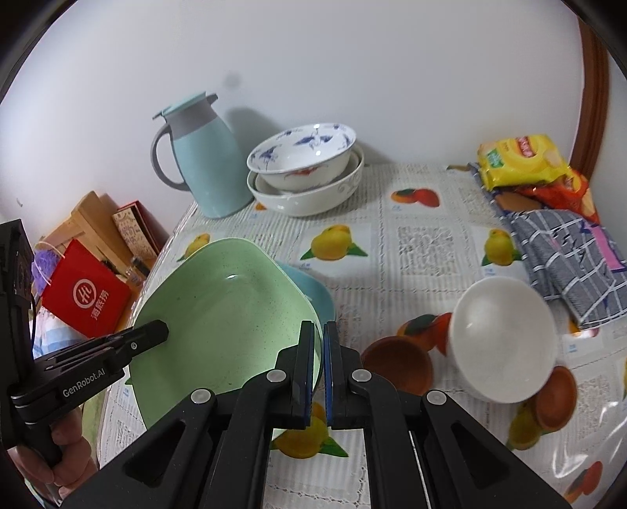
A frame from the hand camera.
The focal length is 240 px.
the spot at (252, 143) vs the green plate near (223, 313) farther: the spot at (252, 143)
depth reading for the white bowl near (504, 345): 20cm
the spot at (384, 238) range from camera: 32cm
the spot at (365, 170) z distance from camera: 44cm
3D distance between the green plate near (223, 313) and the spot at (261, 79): 42cm
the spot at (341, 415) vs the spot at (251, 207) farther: the spot at (251, 207)
